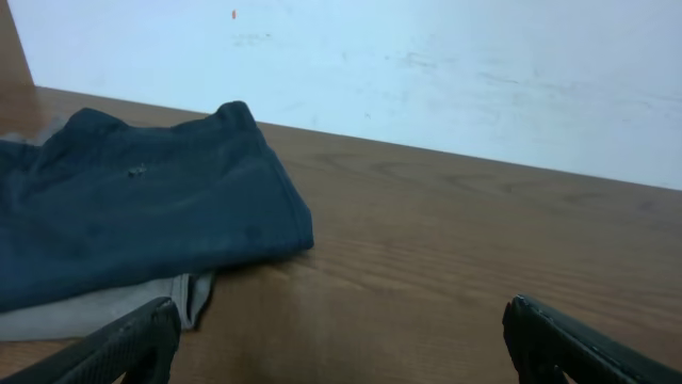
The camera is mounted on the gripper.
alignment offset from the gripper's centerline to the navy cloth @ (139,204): left: 16.6 centimetres / down: 5.9 centimetres
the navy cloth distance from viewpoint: 28.0 centimetres
